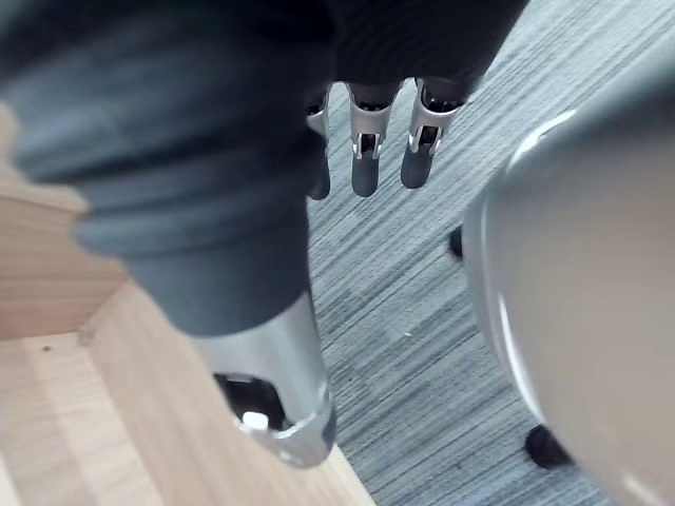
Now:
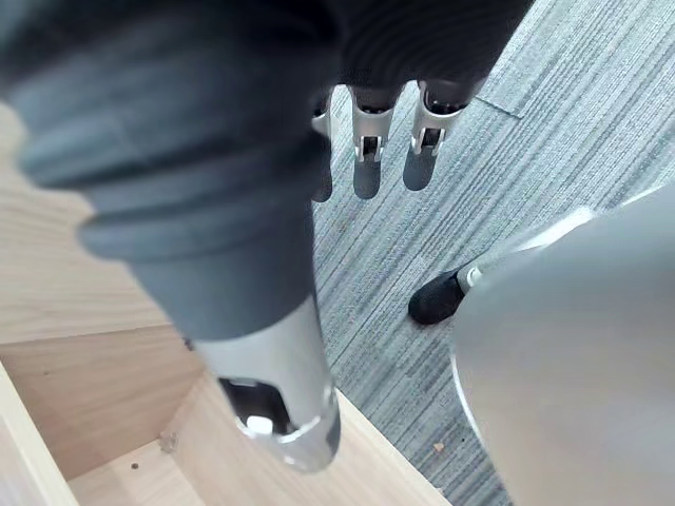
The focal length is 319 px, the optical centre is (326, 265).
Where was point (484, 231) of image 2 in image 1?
[411, 201]
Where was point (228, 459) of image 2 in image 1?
[138, 360]
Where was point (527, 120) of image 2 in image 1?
[473, 106]
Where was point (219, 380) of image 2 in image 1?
on the gripper
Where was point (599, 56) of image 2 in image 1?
[551, 59]
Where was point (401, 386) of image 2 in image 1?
hidden
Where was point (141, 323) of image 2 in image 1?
[62, 203]
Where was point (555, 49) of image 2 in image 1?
[516, 43]
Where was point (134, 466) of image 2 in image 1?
[46, 348]
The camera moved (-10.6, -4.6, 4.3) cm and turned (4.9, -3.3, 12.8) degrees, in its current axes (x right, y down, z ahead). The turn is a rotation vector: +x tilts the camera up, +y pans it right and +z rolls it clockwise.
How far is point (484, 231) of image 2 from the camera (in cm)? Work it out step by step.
Match in image 1: (411, 201)
Lens distortion: small
Without the rotation = (411, 201) rotated by (-4.9, 3.3, -12.8) degrees = (416, 209)
Parallax in x = 416 - 484 = -68 px
Pixels from centre = 416 - 326 = 90 px
Depth = (focal length * move right - pixels from centre * move ahead) / parallax = (319 * (-10.6) - 90 * 4.3) / (-68) = (-3381.4 - 387) / (-68) = -3768.4 / (-68) = 55.4 cm
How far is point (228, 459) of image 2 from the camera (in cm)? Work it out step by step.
Match in image 1: (138, 360)
Lens distortion: small
Without the rotation = (138, 360) rotated by (-4.9, 3.3, -12.8) degrees = (184, 425)
Parallax in x = 184 - 228 = -44 px
Pixels from centre = 184 - 326 = -142 px
Depth = (focal length * move right - pixels from centre * move ahead) / parallax = (319 * (-10.6) - (-142) * 4.3) / (-44) = (-3381.4 - (-610.6)) / (-44) = -2770.8 / (-44) = 63.0 cm
